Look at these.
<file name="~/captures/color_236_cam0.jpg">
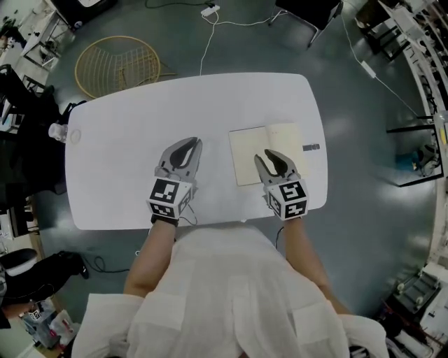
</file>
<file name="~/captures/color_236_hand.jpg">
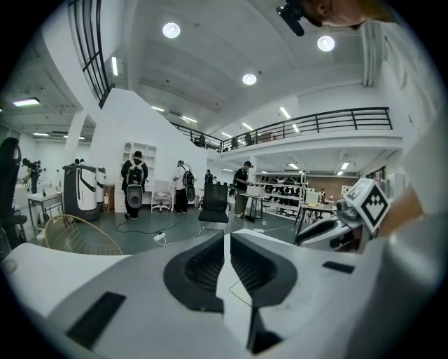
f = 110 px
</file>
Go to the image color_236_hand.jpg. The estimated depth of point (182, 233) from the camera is 182 centimetres.
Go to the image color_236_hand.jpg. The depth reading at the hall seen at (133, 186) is 171 centimetres.
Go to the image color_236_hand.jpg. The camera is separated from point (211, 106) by 576 centimetres.
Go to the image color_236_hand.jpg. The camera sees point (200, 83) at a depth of 413 centimetres.
